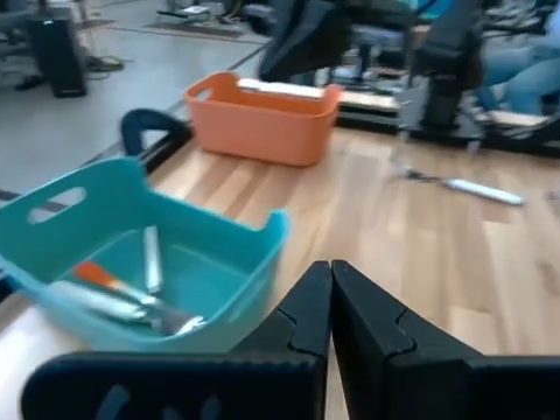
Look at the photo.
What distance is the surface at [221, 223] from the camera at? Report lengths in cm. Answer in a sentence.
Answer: Looking through the camera, the surface at [221, 223] is about 33 centimetres away.
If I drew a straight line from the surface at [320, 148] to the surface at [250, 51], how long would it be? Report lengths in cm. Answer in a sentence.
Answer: The distance separating the surface at [320, 148] and the surface at [250, 51] is roughly 416 centimetres.
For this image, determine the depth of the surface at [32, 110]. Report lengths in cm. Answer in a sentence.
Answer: From the viewpoint of this photo, the surface at [32, 110] is 292 centimetres away.
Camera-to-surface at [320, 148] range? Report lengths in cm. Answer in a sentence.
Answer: Looking through the camera, the surface at [320, 148] is about 51 centimetres away.
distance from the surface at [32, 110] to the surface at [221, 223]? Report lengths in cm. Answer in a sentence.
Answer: The surface at [32, 110] and the surface at [221, 223] are 325 centimetres apart.
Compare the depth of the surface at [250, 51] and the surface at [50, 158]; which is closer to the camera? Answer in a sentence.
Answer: Out of the surface at [250, 51] and the surface at [50, 158], closest to the camera is the surface at [50, 158].
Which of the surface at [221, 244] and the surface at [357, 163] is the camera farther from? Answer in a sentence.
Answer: When the surface at [221, 244] and the surface at [357, 163] are compared by camera distance, the farther is the surface at [357, 163].
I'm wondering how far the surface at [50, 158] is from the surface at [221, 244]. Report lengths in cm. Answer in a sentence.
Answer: Going straight from the surface at [221, 244] to the surface at [50, 158] covers 242 centimetres.
